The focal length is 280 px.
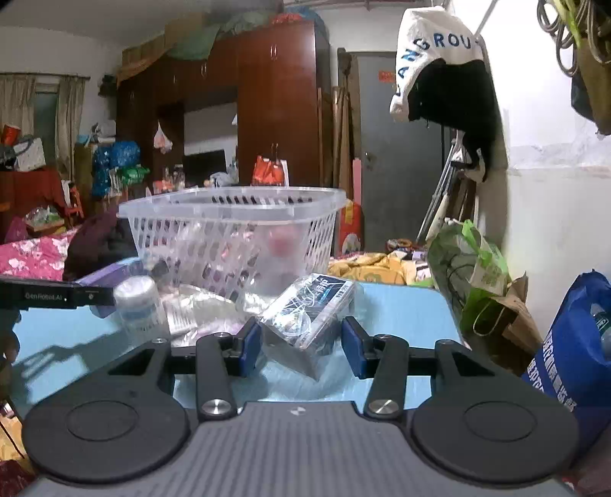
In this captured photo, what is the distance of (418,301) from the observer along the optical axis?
1.111 ft

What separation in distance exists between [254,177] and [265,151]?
250mm

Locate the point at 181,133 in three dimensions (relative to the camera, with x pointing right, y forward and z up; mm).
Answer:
(-1506, 3064, 1505)

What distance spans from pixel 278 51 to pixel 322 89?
541 millimetres

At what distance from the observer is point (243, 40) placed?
2.09 m

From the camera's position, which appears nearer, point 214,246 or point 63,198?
point 214,246

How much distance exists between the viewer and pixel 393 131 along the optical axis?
7.507ft

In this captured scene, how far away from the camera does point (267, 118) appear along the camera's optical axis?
229.0 cm

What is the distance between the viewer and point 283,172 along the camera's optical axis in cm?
233.2

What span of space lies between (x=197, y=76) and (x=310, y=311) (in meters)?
3.08

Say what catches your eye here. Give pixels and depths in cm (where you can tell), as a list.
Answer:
- clear-wrapped box (310, 302)
- green plastic bag (469, 267)
- purple box (110, 275)
- jar (137, 302): 20.7 cm
- blue bag (573, 345)
- basket (229, 198)

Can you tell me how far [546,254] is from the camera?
574 millimetres

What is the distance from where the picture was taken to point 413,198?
2413 millimetres

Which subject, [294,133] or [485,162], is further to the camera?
[294,133]

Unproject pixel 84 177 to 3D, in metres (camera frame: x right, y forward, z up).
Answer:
(-2.728, 2.670, 0.960)

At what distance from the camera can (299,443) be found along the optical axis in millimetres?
47

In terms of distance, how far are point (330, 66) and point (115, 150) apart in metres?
2.48

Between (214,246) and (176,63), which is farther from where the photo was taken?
(176,63)
